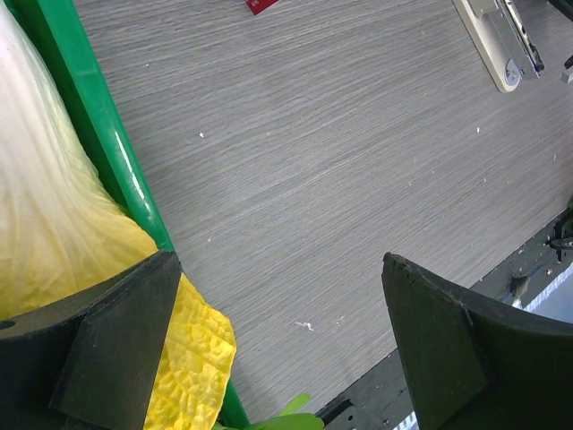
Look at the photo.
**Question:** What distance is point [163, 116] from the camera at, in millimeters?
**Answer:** Depth: 221 mm.

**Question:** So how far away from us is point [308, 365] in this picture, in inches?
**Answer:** Maybe 12.9 in.

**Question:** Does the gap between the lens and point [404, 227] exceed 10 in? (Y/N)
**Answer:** Y.

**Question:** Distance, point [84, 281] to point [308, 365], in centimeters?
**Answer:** Roughly 24.0 cm.

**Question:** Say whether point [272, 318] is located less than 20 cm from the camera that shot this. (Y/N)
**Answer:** N.

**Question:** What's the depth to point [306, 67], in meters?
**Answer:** Point [306, 67] sits about 0.264 m away.

